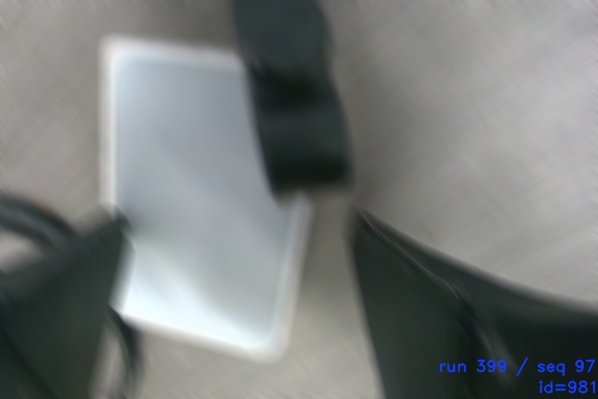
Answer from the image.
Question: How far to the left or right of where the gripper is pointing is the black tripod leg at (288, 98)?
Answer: 1.3 cm to the right

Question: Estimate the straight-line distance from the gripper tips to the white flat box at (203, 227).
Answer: 1.2 cm

